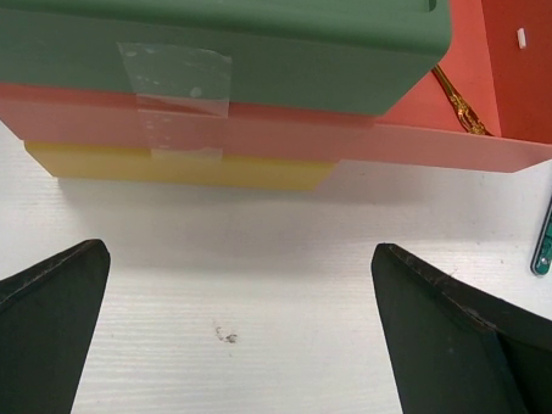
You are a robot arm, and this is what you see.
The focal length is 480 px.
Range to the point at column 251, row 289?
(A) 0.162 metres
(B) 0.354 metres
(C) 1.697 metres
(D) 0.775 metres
(B) 0.354 metres
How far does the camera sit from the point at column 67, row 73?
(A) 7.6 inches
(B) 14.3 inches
(A) 7.6 inches
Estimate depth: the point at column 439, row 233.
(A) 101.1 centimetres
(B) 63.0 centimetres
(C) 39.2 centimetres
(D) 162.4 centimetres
(C) 39.2 centimetres
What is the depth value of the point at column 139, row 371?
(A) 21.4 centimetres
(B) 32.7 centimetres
(B) 32.7 centimetres
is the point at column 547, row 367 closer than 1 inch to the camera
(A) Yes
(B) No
(B) No
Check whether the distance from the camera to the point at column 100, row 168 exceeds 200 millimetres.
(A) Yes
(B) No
(A) Yes
